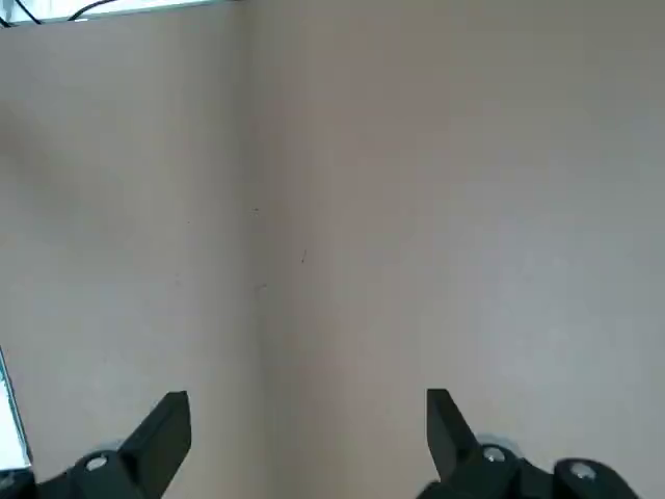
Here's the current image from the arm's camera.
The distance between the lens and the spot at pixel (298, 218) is 59cm.
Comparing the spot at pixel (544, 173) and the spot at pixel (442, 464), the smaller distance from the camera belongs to the spot at pixel (442, 464).
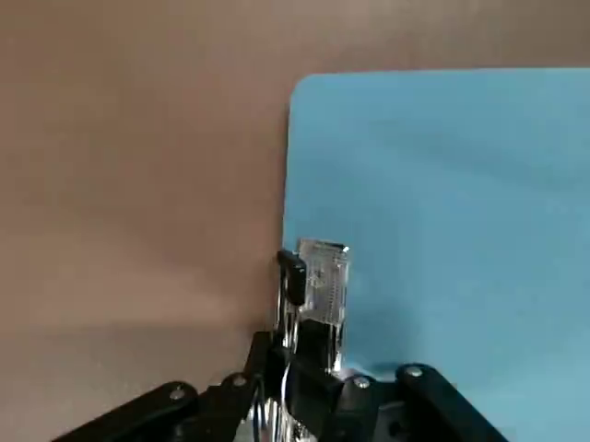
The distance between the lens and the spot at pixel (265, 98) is 15cm.
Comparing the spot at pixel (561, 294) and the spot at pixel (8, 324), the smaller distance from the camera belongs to the spot at pixel (8, 324).
